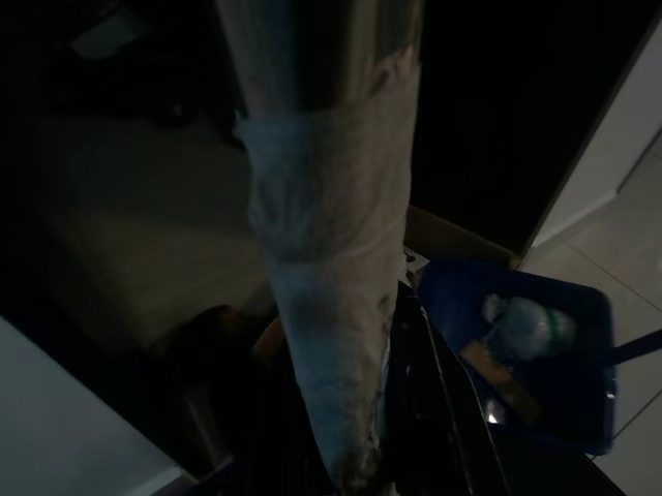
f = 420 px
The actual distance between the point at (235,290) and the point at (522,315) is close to 53.6 centimetres.
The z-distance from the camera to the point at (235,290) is 85.0 centimetres.
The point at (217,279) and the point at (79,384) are 48.4 centimetres apart.
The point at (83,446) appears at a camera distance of 45.0 centimetres.
